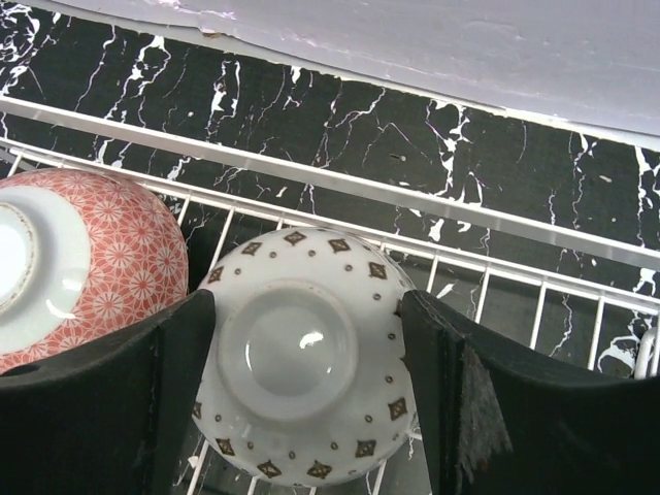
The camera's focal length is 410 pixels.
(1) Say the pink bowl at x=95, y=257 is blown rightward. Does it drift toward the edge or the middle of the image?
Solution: the middle
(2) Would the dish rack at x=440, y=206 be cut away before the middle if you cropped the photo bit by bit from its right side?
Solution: yes
